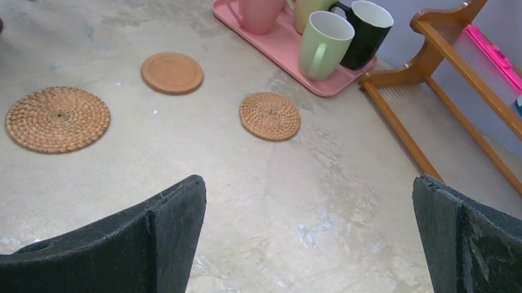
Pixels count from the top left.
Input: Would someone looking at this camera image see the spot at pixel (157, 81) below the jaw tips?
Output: No.
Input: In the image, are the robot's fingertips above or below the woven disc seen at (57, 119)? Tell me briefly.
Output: The robot's fingertips appear below the woven disc seen at (57, 119) in the image.
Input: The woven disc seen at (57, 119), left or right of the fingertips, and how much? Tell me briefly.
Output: Close to 31.6 centimetres to the left.
